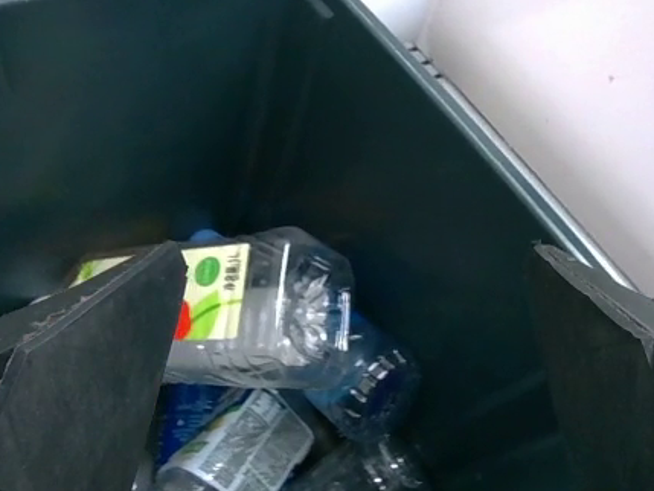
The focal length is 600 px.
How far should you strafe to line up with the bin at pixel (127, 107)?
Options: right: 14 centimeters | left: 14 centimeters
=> left: 14 centimeters
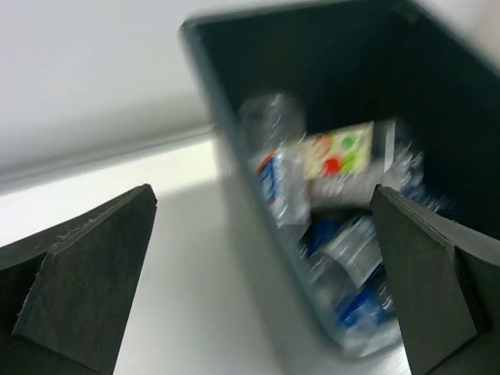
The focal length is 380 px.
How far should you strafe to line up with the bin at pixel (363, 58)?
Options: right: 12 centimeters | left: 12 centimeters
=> right: 12 centimeters
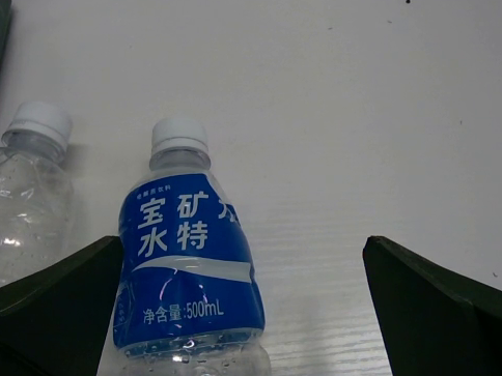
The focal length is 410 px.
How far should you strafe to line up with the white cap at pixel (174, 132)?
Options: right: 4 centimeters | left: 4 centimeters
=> left: 4 centimeters
